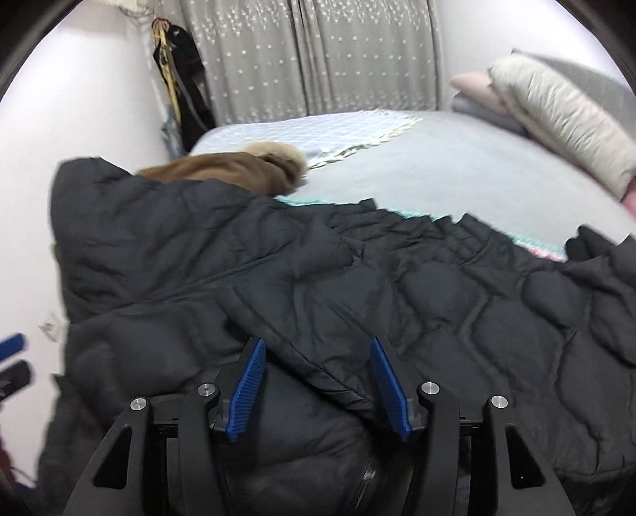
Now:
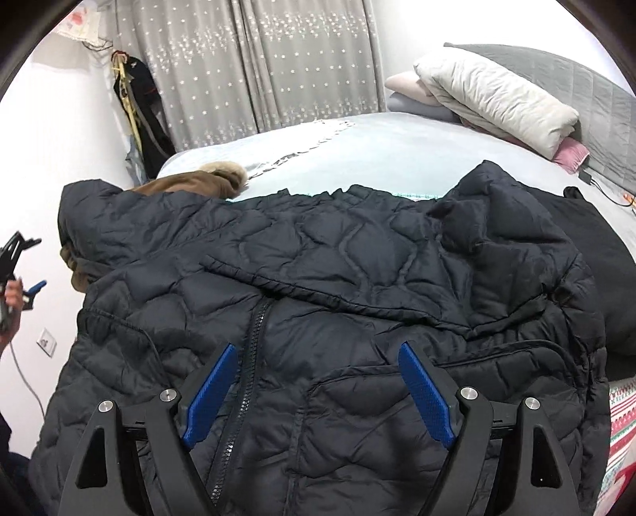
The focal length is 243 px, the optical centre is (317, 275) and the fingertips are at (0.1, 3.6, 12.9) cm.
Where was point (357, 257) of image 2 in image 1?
[490, 351]
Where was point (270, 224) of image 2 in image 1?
[350, 263]
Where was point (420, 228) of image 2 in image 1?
[564, 305]
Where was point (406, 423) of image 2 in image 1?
out of view
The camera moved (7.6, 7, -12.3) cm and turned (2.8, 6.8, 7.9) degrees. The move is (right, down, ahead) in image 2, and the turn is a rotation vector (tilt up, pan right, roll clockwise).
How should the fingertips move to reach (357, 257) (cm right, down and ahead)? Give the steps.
Same point in image 1: (490, 351)
Lens distortion: too large to triangulate
Depth ≈ 26.3 cm
Right of the camera = (x − centre x) × depth / focal length = (357 − 317) × 26.3 / 243 = 4.3 cm
Down from the camera = (y − centre y) × depth / focal length = (257 − 275) × 26.3 / 243 = -1.9 cm
Offset = (right, down, depth) − fingertips = (4.3, -1.9, 26.3) − (0.1, 3.6, 12.9) = (4.2, -5.5, 13.4) cm
Between the fingers? no
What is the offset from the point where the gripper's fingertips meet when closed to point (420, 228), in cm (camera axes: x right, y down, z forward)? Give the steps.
Same point in image 1: (564, 305)
Lens distortion: too large to triangulate
Depth ≈ 27.6 cm
Right of the camera ≈ 12.6 cm
Down from the camera ≈ -5.7 cm
Offset = (right, down, depth) − fingertips = (12.6, -5.7, 27.6) − (0.1, 3.6, 12.9) = (12.5, -9.3, 14.7) cm
Between the fingers? no
